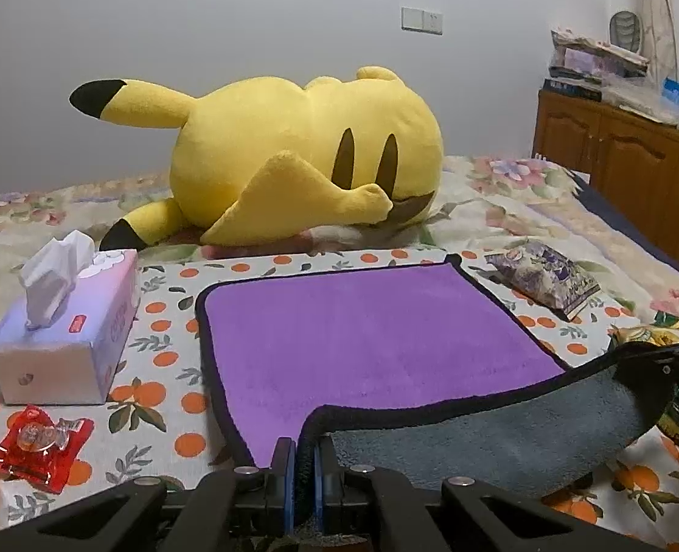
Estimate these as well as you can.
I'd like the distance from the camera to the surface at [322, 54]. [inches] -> 59.8in
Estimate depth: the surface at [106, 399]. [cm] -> 29.0cm
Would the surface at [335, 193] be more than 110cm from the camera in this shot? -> no
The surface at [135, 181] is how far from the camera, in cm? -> 84.0cm
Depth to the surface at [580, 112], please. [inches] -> 61.3in
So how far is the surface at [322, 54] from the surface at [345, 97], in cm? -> 107.1cm
